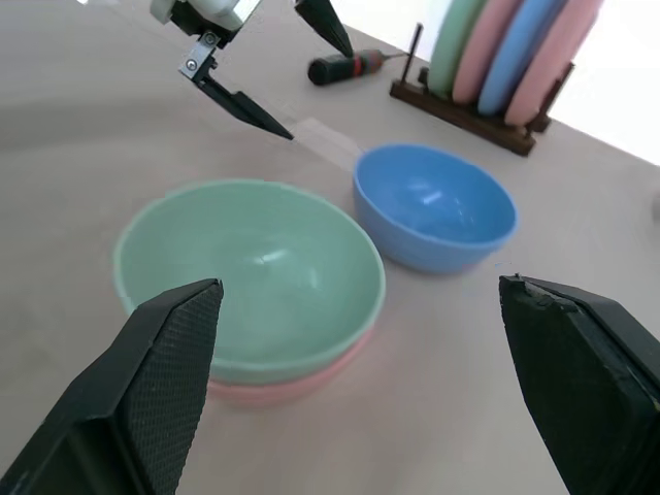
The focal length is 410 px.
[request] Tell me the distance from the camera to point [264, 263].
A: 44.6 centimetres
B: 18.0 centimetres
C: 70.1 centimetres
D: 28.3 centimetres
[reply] D
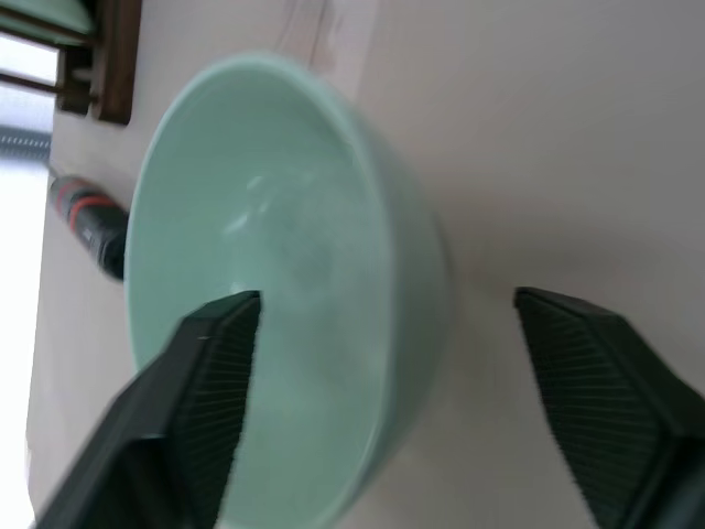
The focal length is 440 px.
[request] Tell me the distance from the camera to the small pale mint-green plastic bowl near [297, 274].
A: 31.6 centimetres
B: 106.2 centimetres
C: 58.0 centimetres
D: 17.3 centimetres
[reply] D
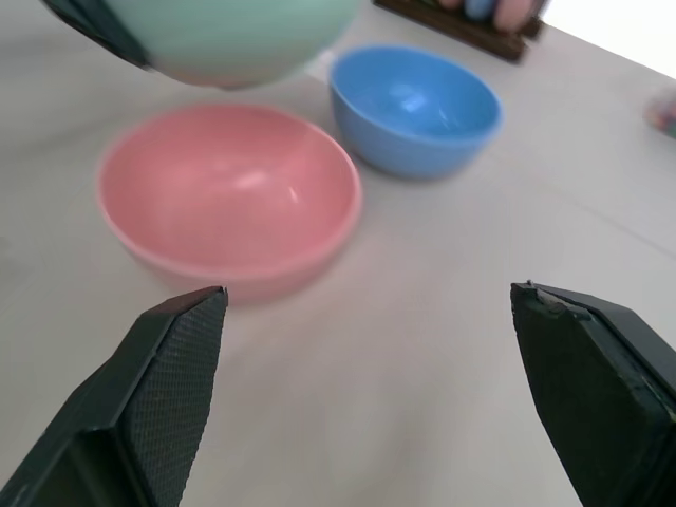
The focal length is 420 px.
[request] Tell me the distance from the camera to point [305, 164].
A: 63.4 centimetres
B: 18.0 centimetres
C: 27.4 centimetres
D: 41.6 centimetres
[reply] C
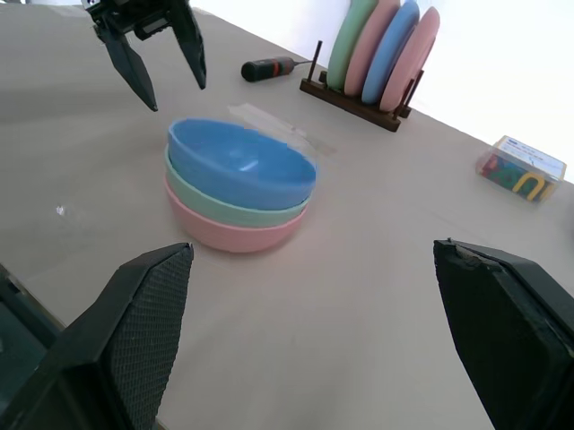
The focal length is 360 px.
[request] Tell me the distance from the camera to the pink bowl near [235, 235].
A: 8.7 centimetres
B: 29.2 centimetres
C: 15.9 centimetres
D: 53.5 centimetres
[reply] B
